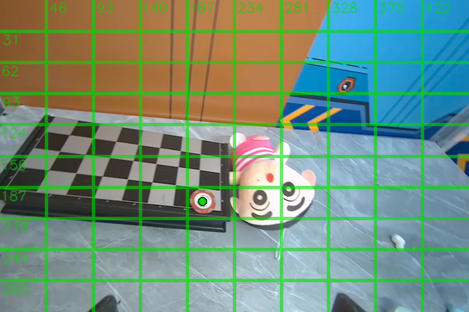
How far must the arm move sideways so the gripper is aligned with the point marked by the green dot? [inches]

Left by 1.2 inches

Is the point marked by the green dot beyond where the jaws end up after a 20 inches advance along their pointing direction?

No

